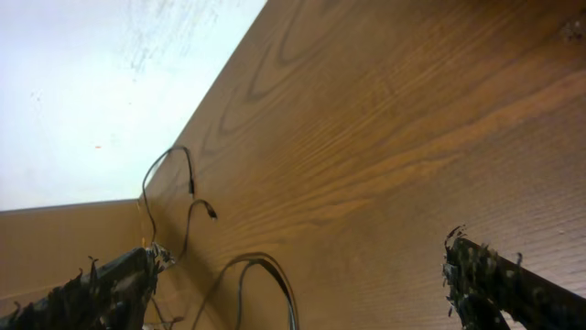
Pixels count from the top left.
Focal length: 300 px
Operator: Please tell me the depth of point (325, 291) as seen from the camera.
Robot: about 38.6 centimeters
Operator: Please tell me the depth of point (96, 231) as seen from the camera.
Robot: about 90.0 centimeters
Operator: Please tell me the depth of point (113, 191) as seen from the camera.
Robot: about 91.2 centimeters
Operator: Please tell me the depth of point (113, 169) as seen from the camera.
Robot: about 79.1 centimeters
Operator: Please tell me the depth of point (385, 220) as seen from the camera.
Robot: about 32.1 centimeters
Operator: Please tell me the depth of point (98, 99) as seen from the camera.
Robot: about 54.5 centimeters
